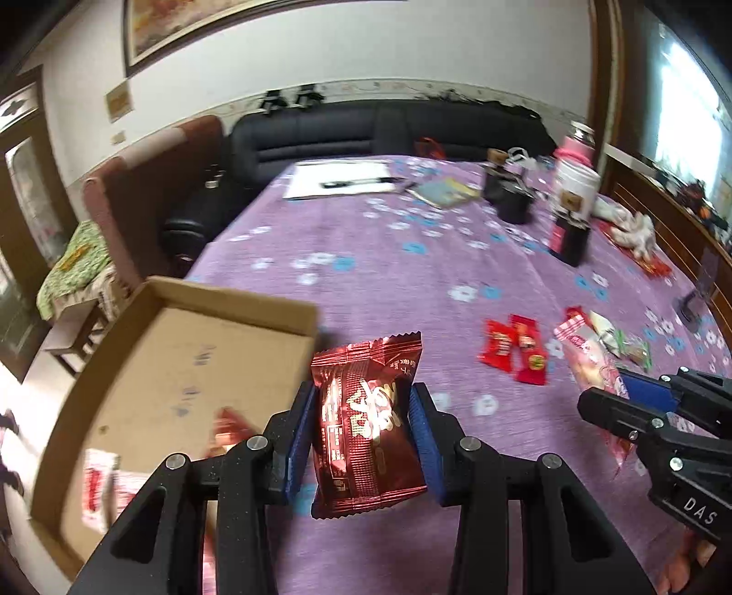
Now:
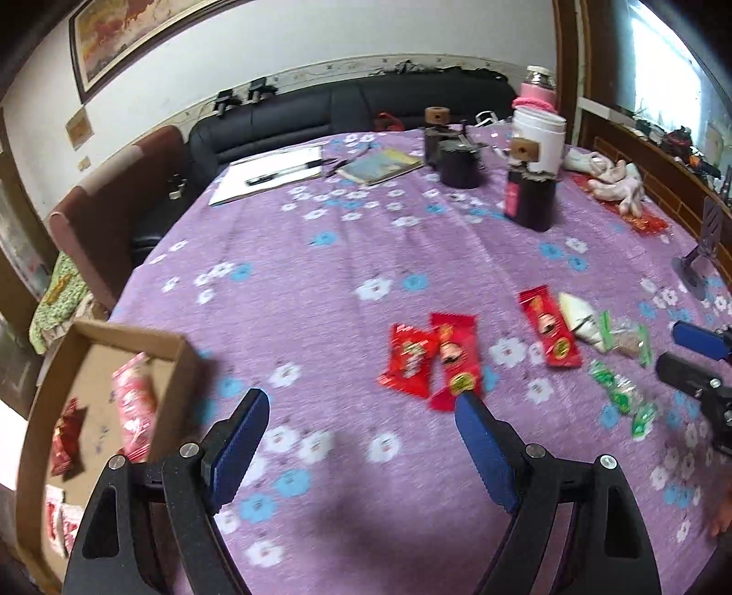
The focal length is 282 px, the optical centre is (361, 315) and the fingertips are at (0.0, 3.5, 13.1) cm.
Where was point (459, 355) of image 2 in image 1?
[533, 344]
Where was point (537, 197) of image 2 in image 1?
[573, 239]
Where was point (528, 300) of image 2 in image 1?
[569, 315]
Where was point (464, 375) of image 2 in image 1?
[538, 358]
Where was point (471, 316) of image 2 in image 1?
[534, 321]
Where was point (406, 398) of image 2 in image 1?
[496, 372]
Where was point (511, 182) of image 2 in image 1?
[558, 226]
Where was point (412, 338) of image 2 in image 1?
[499, 330]
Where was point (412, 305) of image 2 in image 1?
[492, 308]
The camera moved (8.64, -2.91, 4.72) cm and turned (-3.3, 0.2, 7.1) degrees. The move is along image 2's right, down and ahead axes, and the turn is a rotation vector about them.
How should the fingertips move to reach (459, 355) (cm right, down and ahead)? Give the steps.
Match in image 1: (533, 344)
Lens distortion: too large to triangulate
Depth by eye ≈ 15.8 cm
Right of the camera ≈ 5.8 cm
Down from the camera ≈ 2.3 cm
From the fingertips = (right, down, depth) - fingertips = (5.8, 2.3, 15.8) - (0.0, 3.5, 13.1) = (5.8, -1.2, 2.7) cm
Would closing now pinch that exact spot? no
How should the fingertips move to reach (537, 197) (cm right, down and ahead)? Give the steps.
Match in image 1: (573, 239)
Lens distortion: too large to triangulate
Depth by eye ≈ 22.1 cm
Right of the camera ≈ 17.3 cm
Down from the camera ≈ -11.6 cm
From the fingertips = (right, down, depth) - fingertips = (17.3, -11.6, 22.1) - (0.0, 3.5, 13.1) = (17.3, -15.1, 9.0) cm
Would closing now pinch that exact spot? no
